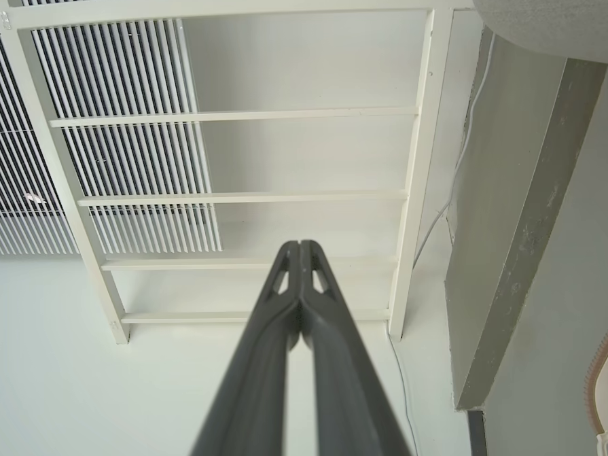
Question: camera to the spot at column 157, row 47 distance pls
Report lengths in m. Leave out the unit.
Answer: 0.694

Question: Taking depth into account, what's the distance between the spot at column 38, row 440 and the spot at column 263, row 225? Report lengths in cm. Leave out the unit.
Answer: 91.3

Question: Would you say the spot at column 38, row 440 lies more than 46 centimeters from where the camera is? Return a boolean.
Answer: True

